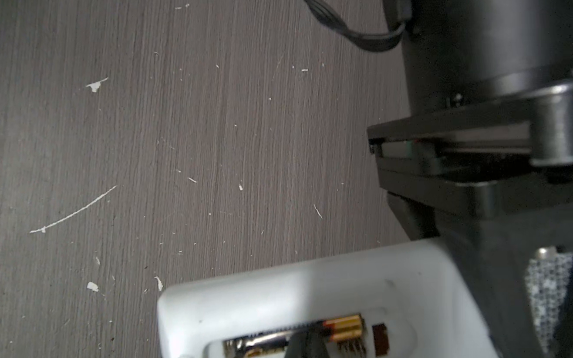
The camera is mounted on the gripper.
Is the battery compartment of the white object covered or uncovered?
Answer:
It is uncovered, so the inside of the compartment can be seen.
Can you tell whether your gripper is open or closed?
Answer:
No, the view doesn't show enough of the gripper's fingers to tell for sure.
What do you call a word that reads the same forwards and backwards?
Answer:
It is called a palindrome.
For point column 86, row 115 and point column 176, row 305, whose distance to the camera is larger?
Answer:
Point column 86, row 115.
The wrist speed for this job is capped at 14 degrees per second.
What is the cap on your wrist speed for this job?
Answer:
Your wrist speed is capped at 14 degrees per second.
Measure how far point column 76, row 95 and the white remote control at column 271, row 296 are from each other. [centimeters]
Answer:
31.7 cm.
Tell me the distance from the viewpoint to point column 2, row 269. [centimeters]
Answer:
28.9 cm.
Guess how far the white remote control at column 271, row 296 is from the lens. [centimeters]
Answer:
9.6 cm.
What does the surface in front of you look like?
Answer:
It is a dark grey-brown surface with a fine streaked grain and some pale scratches and chips.
